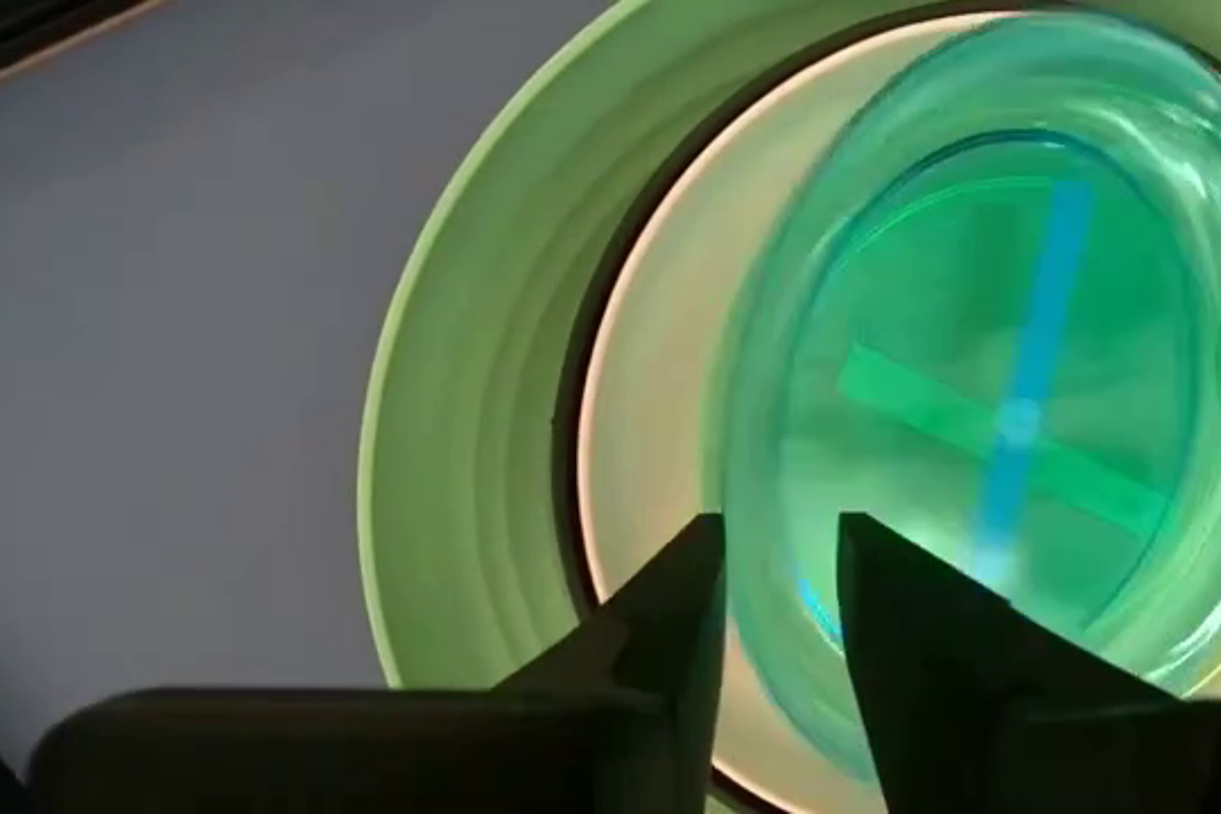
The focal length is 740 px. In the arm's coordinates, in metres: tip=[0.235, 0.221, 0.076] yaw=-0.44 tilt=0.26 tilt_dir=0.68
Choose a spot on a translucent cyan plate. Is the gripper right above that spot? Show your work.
Translucent cyan plate: at (1020, 340)
Going straight down, the gripper lands at: (716, 457)
Gap right in the picture: about 0.079 m
Gap up in the picture: about 0.029 m
Picture right, in the arm's axes = (cos(yaw), sin(yaw)) = (cos(-0.44), sin(-0.44)) = (0.905, -0.426)
Picture up, in the arm's axes = (-sin(yaw), cos(yaw)) = (0.426, 0.905)
Move = gap right * picture right + gap up * picture up = 0.079 * (0.905, -0.426) + 0.029 * (0.426, 0.905) = (0.084, -0.007) m
Goal = tip + move = (0.235, 0.221) + (0.084, -0.007) = (0.319, 0.214) m
Length of the move = sqrt(0.084^2 + (-0.007)^2) = 0.084 m
Lined up (within 0.02 m)? 0.084 >= 0.02, so no
